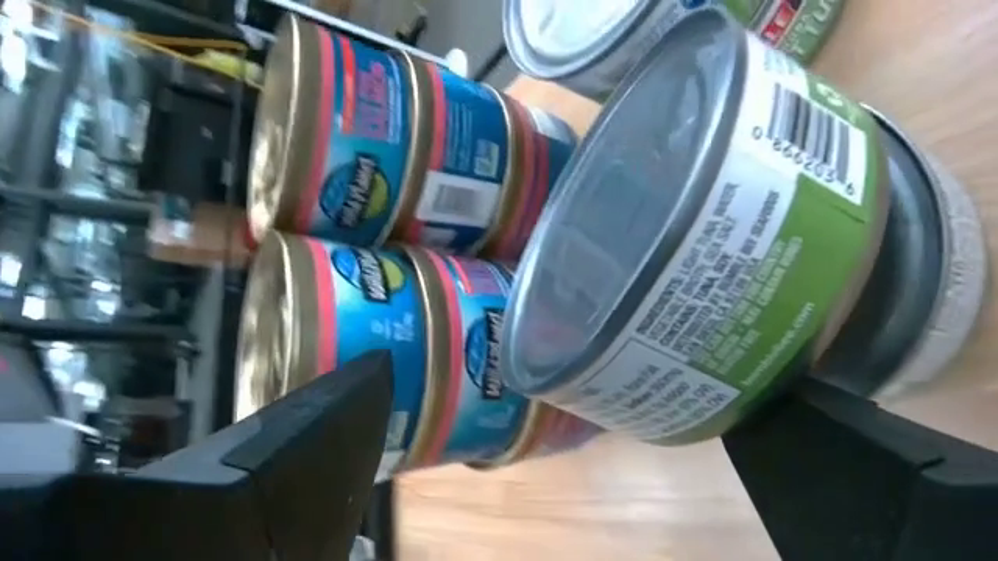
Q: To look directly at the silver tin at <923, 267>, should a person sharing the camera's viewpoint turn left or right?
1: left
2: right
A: 2
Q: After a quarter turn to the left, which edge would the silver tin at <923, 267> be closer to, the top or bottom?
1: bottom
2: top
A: 2
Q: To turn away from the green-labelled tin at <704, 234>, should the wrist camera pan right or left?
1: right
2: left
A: 2
